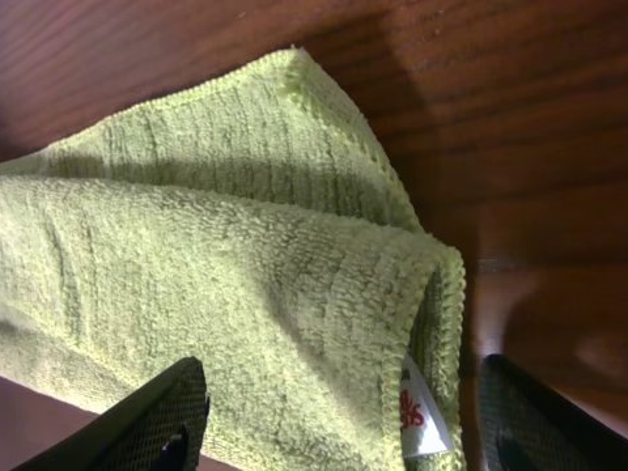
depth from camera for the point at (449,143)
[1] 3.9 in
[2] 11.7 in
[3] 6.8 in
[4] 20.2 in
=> [1] 3.9 in
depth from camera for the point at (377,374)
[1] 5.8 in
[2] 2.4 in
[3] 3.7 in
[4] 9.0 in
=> [3] 3.7 in
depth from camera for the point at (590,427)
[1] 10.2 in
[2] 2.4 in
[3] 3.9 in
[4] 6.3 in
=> [2] 2.4 in
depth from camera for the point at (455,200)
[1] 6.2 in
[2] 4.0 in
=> [2] 4.0 in
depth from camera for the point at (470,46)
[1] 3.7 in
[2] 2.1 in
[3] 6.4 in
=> [1] 3.7 in
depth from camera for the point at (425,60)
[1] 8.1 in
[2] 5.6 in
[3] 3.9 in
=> [3] 3.9 in
